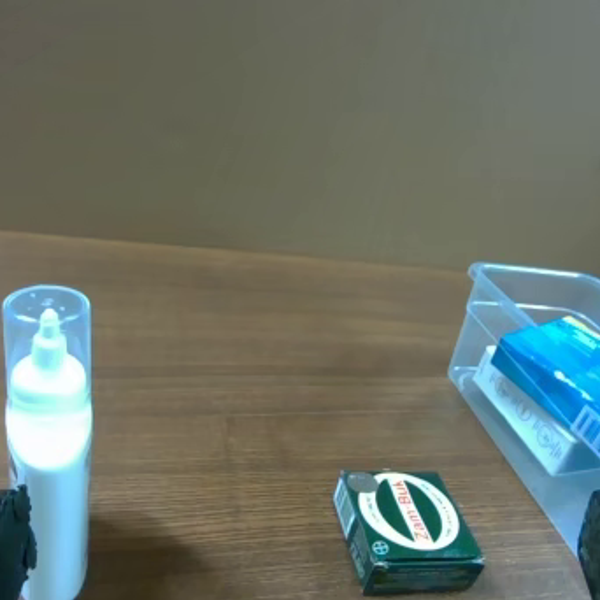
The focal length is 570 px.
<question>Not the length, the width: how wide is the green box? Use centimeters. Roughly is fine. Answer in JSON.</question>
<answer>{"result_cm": 7}</answer>
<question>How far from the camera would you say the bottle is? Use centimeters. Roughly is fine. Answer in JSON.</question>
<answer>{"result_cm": 20}</answer>
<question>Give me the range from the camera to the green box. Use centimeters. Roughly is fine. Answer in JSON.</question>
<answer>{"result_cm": 29}</answer>
